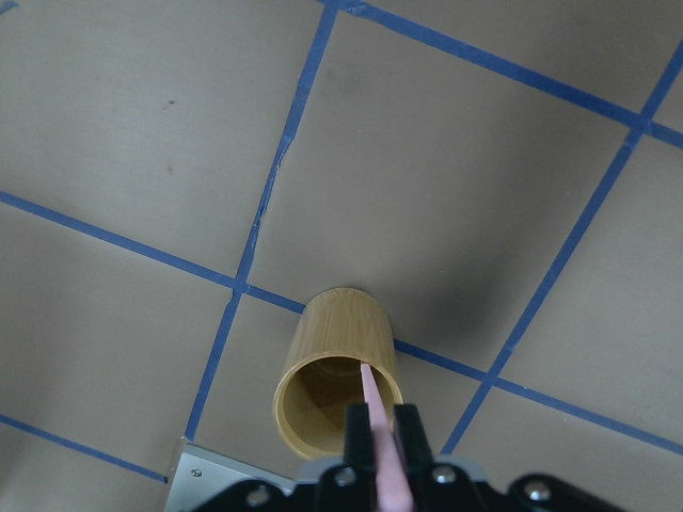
1. distance from camera to the spot at (x=454, y=185) (m)?
approximately 0.383 m
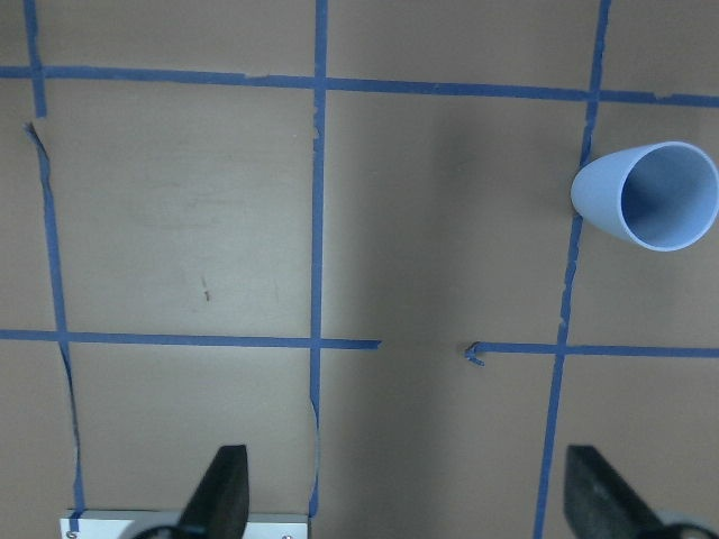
2. distance from camera to the spot at (x=528, y=96) (m)?
approximately 0.457 m
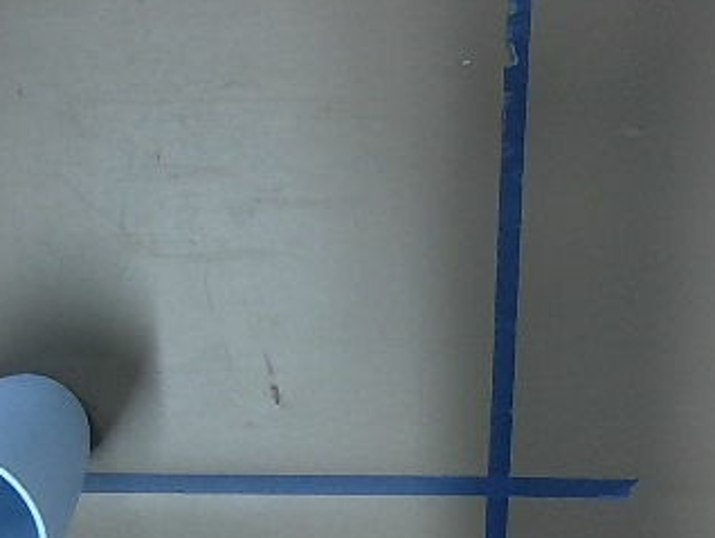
3. distance from camera to the spot at (x=691, y=43) (m)?
approximately 0.429 m
